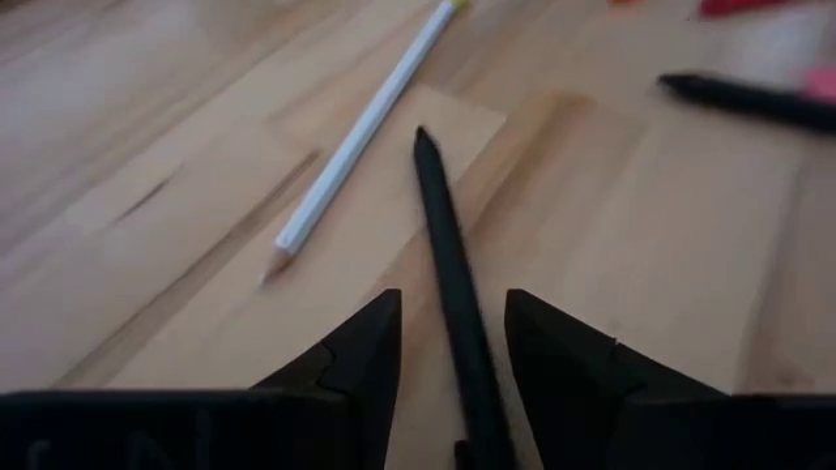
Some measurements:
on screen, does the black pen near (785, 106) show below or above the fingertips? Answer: In the image, the black pen near (785, 106) is above the fingertips.
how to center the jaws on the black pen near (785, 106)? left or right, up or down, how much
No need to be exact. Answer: Correction is 5 in to the right and 2 in up.
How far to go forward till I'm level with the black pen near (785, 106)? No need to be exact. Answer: The black pen near (785, 106): 2 in.
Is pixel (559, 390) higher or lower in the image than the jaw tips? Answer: In the image, pixel (559, 390) appears lower than the jaw tips.
